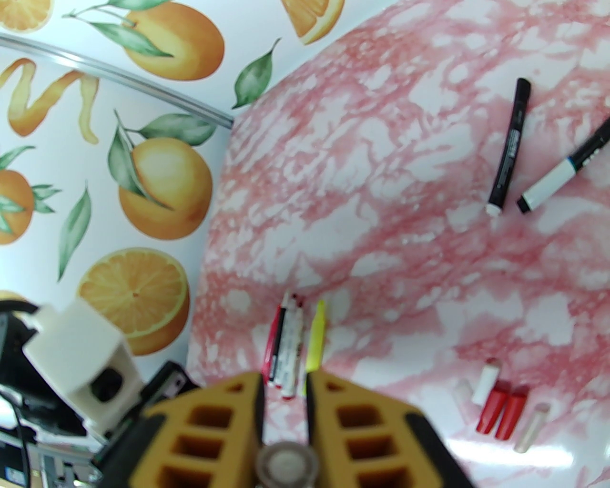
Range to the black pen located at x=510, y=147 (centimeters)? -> Maybe 21.5 cm.
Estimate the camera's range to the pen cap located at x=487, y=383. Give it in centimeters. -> Maybe 18.3 cm.
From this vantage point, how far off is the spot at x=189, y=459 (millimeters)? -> Roughly 45 mm.
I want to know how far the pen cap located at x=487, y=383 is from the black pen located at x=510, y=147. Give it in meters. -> I'd say 0.196 m.
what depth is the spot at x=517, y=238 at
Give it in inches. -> The depth is 8.2 in.
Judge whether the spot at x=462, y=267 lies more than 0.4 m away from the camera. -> No
